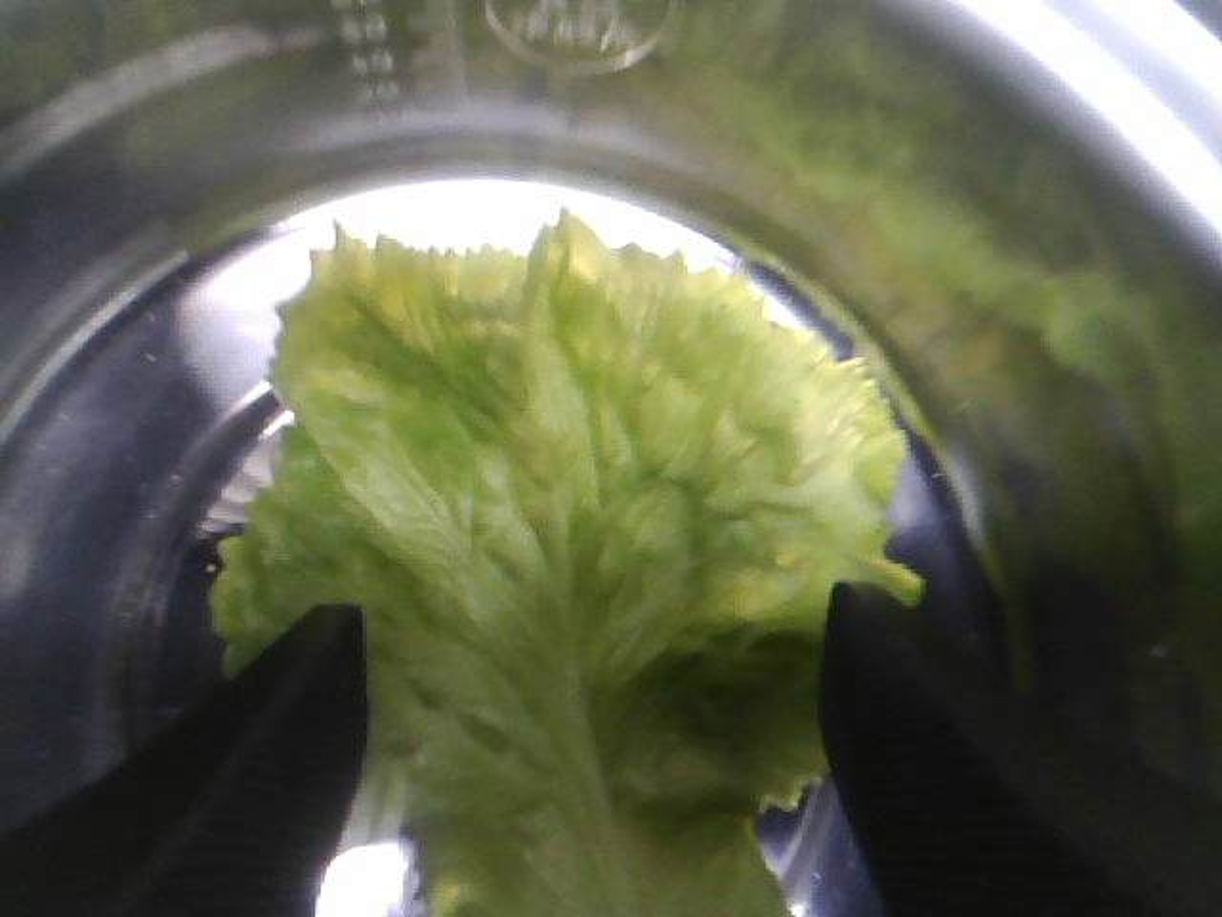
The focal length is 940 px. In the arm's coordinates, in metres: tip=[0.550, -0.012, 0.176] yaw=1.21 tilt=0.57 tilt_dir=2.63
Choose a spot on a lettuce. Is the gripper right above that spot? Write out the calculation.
Lettuce: at (592, 488)
Spot straight below the gripper: (590, 654)
Error right in the image ≈ -0.001 m
Error up in the image ≈ 0.021 m
Image right, in the arm's axes = (cos(yaw), sin(yaw)) = (cos(1.21), sin(1.21)) = (0.353, 0.936)
Image up, in the arm's axes = (-sin(yaw), cos(yaw)) = (-0.936, 0.353)
Move = error right · image right + error up · image up = -0.001 · (0.353, 0.936) + 0.021 · (-0.936, 0.353) = (-0.020, 0.006) m
Target = tip + move = (0.550, -0.012) + (-0.020, 0.006) = (0.530, -0.006) m
Distance to move = √((-0.020)² + 0.006²) = 0.021 m
Lined up (within 0.02 m)? 0.021 ≥ 0.02, so no
